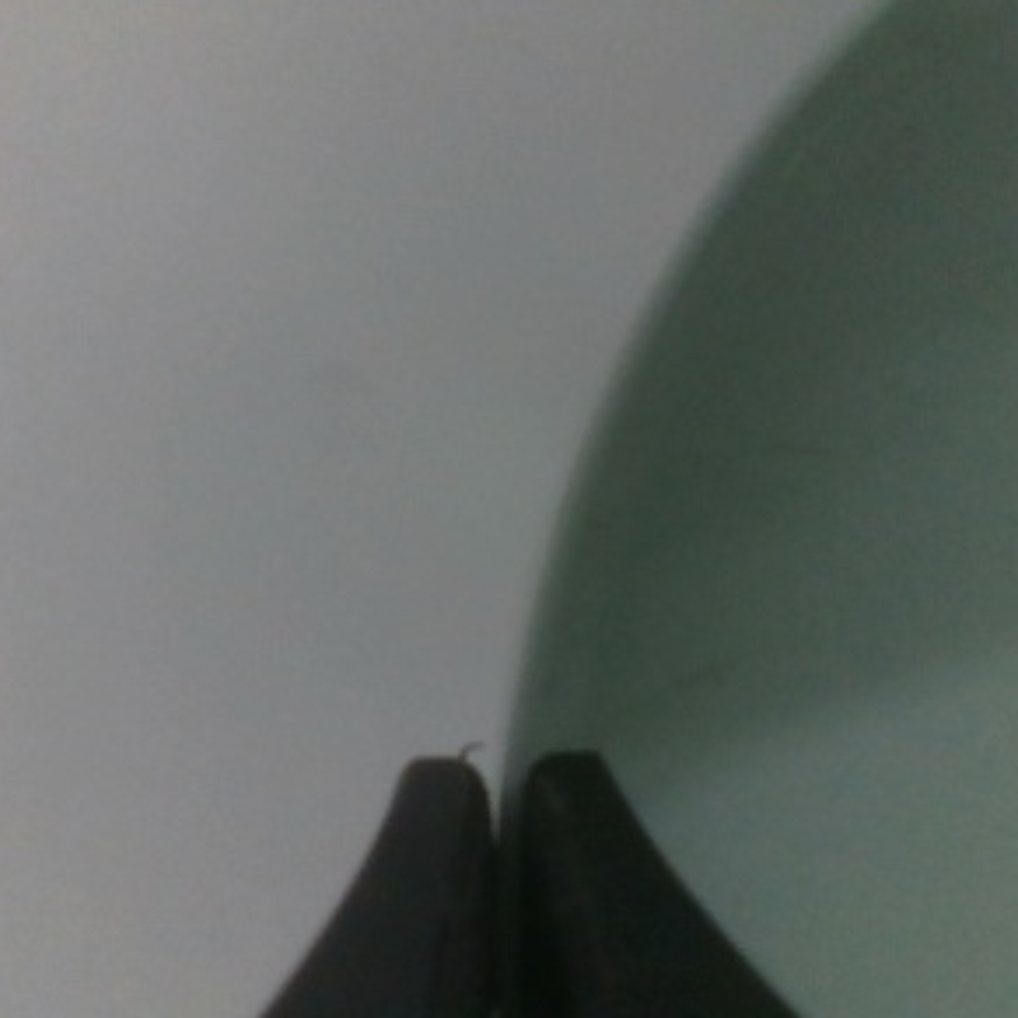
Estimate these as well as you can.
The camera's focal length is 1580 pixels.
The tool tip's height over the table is 17.5 centimeters.
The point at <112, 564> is 0.0 centimeters above the table.
